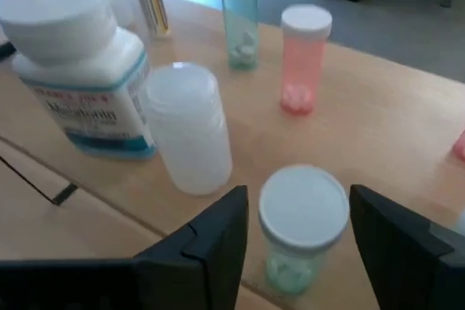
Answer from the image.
The along-axis distance from the fingertips to the blue label works out to 2.9 cm.
As shown by the wrist cam, the gripper reaches the blue label in aim by moving up.
The arm's lateral step to align the jaws with the white-capped greenish bottle is 0.3 cm left.
